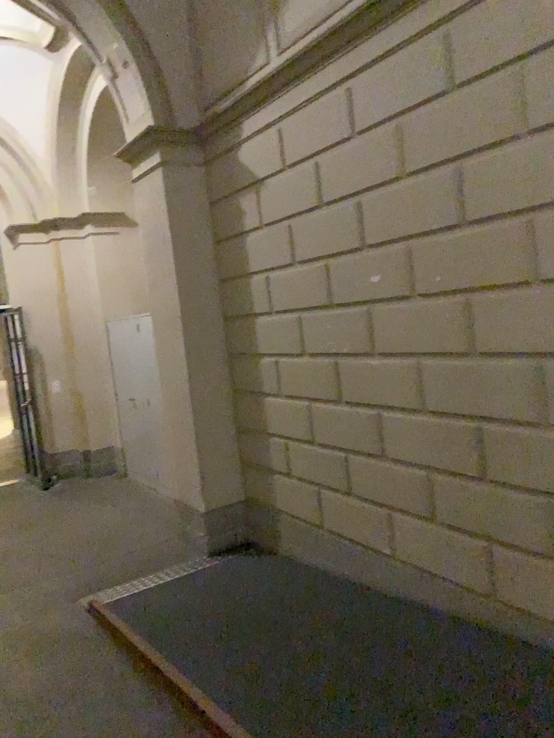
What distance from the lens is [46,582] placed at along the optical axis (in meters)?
4.32

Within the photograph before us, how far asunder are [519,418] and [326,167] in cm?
171

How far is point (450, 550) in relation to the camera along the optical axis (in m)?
2.95

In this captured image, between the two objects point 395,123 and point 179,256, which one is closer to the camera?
point 395,123

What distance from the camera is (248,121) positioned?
3998 millimetres

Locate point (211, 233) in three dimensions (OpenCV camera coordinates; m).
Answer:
(-0.48, -0.95, 4.55)

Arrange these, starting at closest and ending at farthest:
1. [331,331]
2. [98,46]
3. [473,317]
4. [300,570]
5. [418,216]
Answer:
1. [473,317]
2. [418,216]
3. [331,331]
4. [300,570]
5. [98,46]

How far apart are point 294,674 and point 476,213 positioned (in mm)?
2119

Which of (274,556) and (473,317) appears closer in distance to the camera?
(473,317)

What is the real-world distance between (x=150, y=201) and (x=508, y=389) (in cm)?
294

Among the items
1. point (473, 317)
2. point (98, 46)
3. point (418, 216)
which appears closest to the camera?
point (473, 317)

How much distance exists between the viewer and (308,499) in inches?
156

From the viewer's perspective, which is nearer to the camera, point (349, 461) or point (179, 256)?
point (349, 461)

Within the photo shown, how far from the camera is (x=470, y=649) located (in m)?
2.61

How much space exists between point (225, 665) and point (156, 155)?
329 centimetres

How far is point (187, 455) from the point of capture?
15.7 feet

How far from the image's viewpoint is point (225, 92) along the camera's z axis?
4.23m

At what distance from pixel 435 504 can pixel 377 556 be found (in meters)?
0.62

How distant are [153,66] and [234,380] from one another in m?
2.31

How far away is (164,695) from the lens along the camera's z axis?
282 cm

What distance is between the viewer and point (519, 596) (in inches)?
104

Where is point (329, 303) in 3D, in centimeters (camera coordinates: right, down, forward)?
(30, -33, 351)

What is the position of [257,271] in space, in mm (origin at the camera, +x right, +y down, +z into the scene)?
(-128, -608, 4141)
